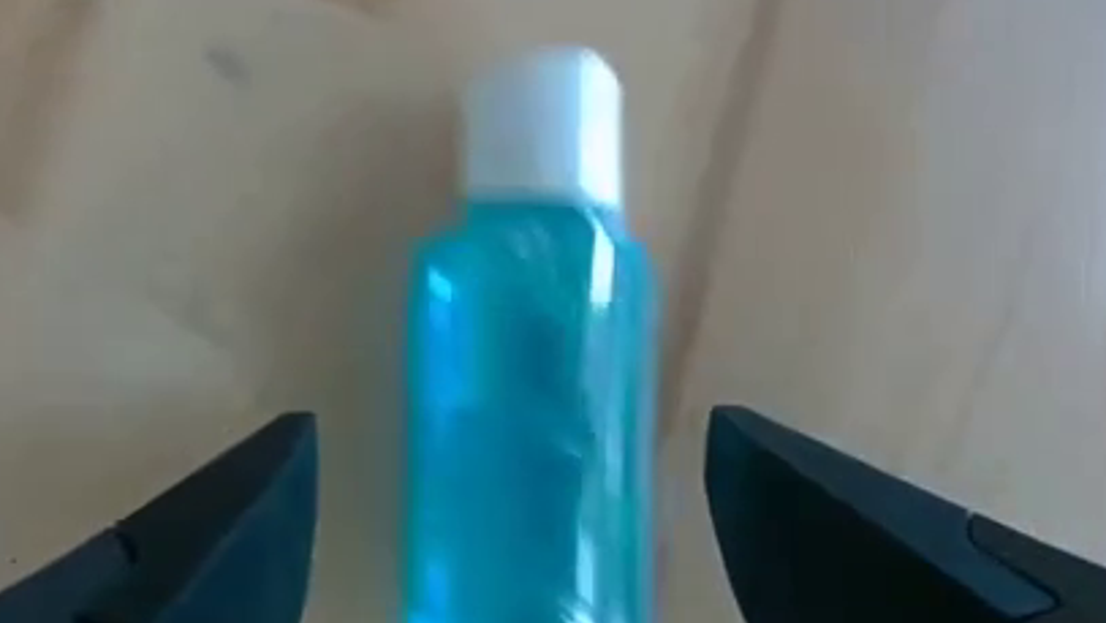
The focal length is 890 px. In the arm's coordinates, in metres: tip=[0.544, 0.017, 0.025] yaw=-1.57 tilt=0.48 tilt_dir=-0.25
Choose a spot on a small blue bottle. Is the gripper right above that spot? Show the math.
Small blue bottle: at (525, 463)
Going straight down, the gripper lands at: (531, 457)
Offset right in the picture: about -0.001 m
Offset up in the picture: about 0.000 m
Picture right, in the arm's axes = (cos(yaw), sin(yaw)) = (cos(-1.57), sin(-1.57)) = (0.001, -1.000)
Picture up, in the arm's axes = (-sin(yaw), cos(yaw)) = (1.000, 0.001)
Move = offset right * picture right + offset up * picture up = -0.001 * (0.001, -1.000) + 0.000 * (1.000, 0.001) = (0.000, 0.001) m
Target = tip + move = (0.544, 0.017) + (0.000, 0.001) = (0.544, 0.018) m
Distance to move = sqrt(0.000^2 + 0.001^2) = 0.001 m
Lined up (within 0.02 m)? 0.001 < 0.02, so yes
